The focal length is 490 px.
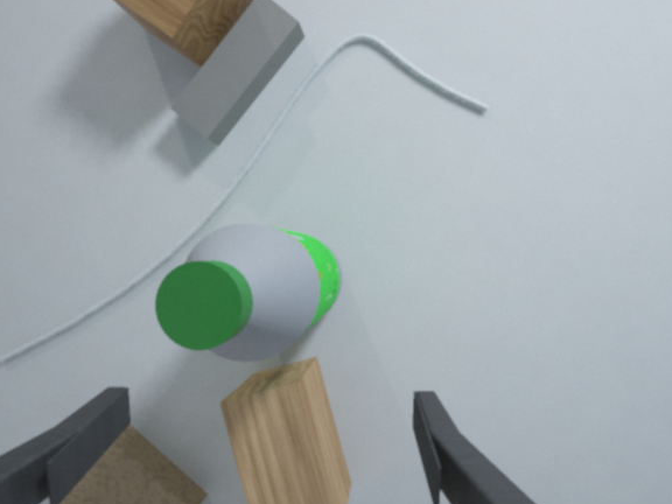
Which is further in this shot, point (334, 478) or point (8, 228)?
point (8, 228)

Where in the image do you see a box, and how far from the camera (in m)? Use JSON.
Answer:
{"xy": [133, 492], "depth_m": 0.324}

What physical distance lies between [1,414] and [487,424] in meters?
0.347

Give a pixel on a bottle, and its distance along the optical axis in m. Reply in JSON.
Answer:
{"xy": [226, 300], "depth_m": 0.164}

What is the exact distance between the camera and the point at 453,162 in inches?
12.84

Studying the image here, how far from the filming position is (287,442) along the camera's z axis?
0.269 metres

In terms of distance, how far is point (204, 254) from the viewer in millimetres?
197

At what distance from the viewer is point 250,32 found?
319 mm

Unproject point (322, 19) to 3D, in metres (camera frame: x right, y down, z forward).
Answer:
(-0.009, -0.158, 0.336)

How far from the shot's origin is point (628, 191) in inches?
12.35

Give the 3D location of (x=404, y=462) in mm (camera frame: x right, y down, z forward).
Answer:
(46, 143, 330)

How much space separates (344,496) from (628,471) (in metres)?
0.186

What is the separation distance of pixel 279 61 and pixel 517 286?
0.716 ft

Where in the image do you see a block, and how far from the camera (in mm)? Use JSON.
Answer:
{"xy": [288, 453], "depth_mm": 269}

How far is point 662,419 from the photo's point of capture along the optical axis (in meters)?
0.311

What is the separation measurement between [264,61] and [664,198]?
272 millimetres

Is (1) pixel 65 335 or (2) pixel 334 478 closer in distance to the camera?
(2) pixel 334 478

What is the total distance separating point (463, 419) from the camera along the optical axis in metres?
0.325

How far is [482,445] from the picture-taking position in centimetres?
32.4
